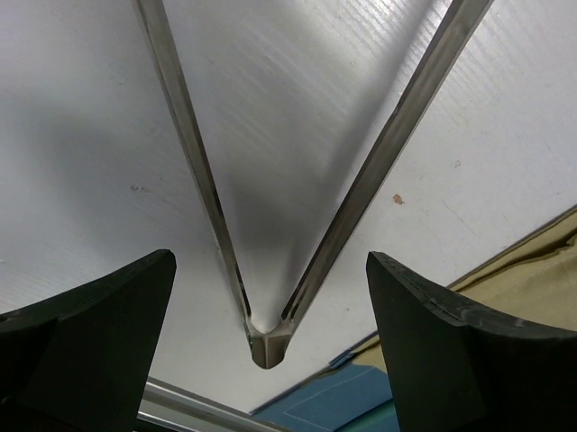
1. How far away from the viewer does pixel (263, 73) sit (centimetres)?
13.3 cm
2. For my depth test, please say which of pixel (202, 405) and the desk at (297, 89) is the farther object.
pixel (202, 405)
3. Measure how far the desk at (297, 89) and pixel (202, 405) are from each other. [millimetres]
252 mm
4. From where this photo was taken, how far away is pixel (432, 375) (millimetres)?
85 mm
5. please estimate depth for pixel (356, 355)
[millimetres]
238 mm
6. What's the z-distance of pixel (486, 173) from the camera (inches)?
6.3 in
